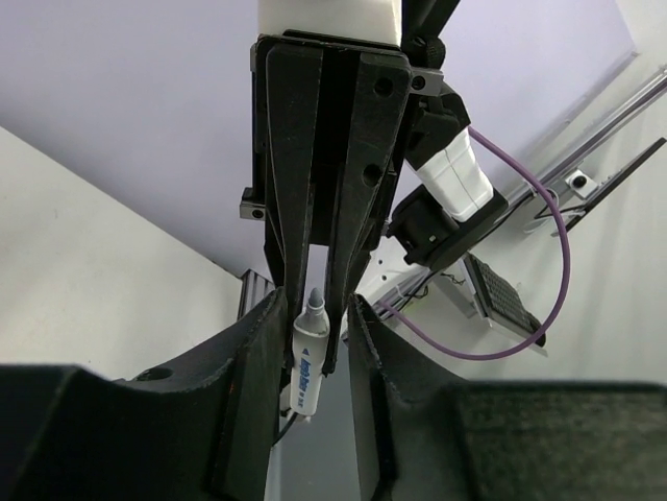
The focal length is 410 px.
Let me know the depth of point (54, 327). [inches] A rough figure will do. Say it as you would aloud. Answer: nineteen inches
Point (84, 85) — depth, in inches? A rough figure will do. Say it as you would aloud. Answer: twenty-six inches
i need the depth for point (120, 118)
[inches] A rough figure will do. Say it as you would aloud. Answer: twenty-eight inches
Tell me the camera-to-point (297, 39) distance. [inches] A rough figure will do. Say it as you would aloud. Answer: six inches
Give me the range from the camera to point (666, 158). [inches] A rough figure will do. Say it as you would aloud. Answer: thirty-eight inches
